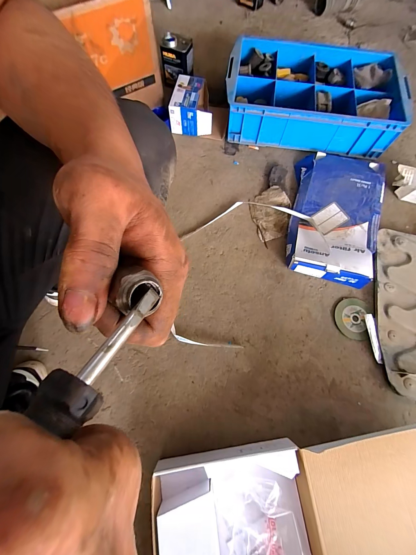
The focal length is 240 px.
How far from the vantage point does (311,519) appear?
438 mm

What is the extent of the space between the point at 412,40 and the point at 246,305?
1315 millimetres

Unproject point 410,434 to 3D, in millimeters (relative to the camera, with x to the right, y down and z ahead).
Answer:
(406, 315, 477)

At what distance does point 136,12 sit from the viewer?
53.9cm

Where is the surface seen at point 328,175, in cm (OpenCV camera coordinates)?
(36.2, -30.4, 71.3)

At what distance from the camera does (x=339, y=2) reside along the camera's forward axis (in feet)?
3.18

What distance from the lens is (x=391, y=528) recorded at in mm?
435

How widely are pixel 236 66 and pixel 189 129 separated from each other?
210mm

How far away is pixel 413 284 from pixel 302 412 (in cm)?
43.6

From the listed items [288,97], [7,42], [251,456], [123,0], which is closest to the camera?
[7,42]

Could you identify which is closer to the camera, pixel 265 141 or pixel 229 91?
pixel 229 91

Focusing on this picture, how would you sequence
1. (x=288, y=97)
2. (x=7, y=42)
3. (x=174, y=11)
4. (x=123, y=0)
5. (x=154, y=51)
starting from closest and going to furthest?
(x=7, y=42) → (x=123, y=0) → (x=154, y=51) → (x=288, y=97) → (x=174, y=11)

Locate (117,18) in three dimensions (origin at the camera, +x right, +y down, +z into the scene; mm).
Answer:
(-202, -580, 534)

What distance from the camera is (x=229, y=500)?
47.0 centimetres

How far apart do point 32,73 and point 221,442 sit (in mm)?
623

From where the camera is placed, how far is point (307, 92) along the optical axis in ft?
2.38

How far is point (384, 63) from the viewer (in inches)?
29.45

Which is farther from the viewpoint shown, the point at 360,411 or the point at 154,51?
the point at 154,51

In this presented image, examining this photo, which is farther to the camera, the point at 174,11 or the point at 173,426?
the point at 174,11

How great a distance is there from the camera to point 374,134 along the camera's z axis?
688 millimetres

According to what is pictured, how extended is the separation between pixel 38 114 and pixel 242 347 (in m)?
0.53

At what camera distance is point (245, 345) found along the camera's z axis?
573 millimetres

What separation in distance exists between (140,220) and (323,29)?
4.615ft
